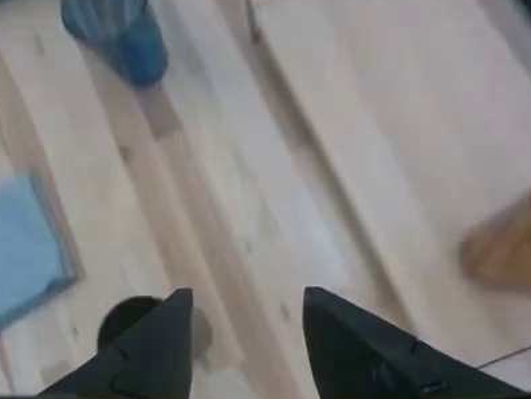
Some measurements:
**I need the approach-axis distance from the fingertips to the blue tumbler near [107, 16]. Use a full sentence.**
Counting only the direction the gripper points, the blue tumbler near [107, 16] is ahead of the jaw tips by 37.3 centimeters.

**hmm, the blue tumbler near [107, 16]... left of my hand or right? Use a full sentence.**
To reach the blue tumbler near [107, 16], the hand has to go left.

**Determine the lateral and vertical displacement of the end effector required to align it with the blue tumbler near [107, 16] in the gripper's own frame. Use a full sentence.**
Aligning the claw with the blue tumbler near [107, 16] in the end effector's frame takes 10.7 centimeters left and 10.0 centimeters up.

